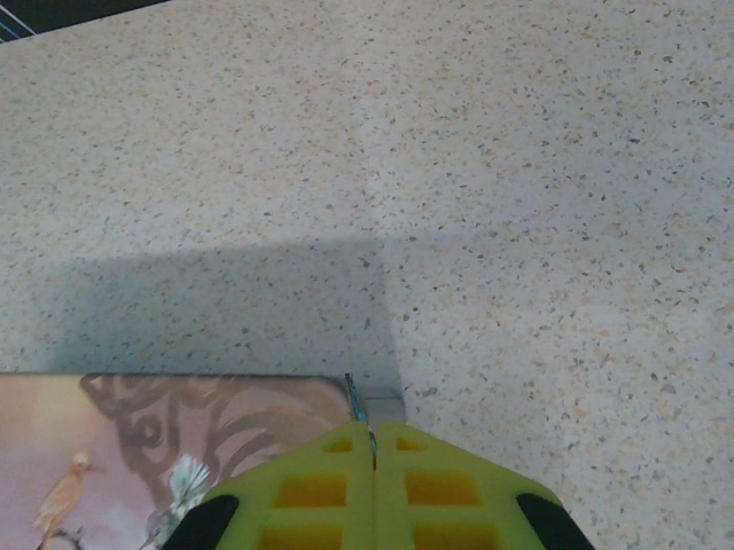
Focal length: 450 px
Q: From the camera's point of view, how much farther is the surface at (637, 73) than the tin at (173, 441) in centimetres? Just the number.
A: 7.0
Q: how far away is the surface at (598, 55) from the camera in this shot
Give it in centimetres. Just the number.
A: 23.2
Q: checking depth order, the surface at (151, 64) or the surface at (210, 513) nearer the camera?
A: surface at (210, 513)
